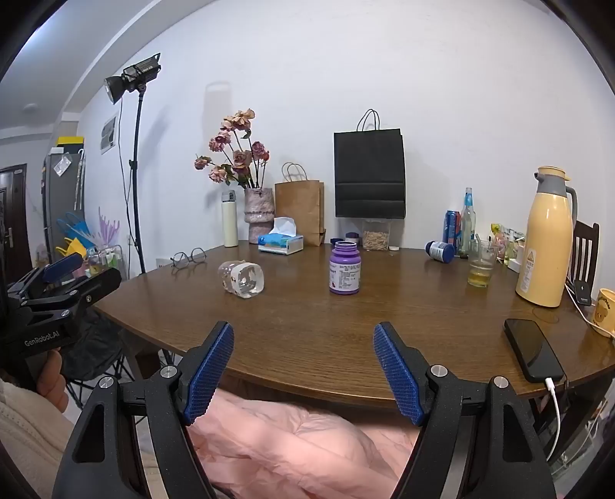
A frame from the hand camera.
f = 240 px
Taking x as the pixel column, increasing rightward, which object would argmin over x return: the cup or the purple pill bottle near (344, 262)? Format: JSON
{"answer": "the purple pill bottle"}
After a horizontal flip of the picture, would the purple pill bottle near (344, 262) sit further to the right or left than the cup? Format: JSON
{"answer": "right"}
